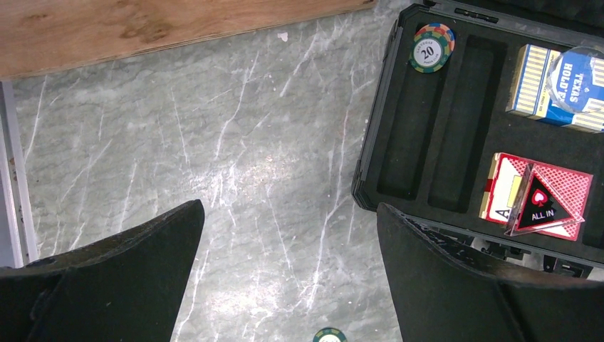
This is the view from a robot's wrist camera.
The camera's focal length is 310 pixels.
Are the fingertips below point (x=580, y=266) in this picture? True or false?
False.
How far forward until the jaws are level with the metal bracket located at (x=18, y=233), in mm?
94 millimetres.
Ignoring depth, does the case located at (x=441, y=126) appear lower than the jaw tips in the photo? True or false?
False.
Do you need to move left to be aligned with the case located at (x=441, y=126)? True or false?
False.
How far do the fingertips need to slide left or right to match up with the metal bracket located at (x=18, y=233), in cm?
Left: 34.3 centimetres.
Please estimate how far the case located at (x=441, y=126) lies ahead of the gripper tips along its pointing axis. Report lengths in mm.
145 millimetres.
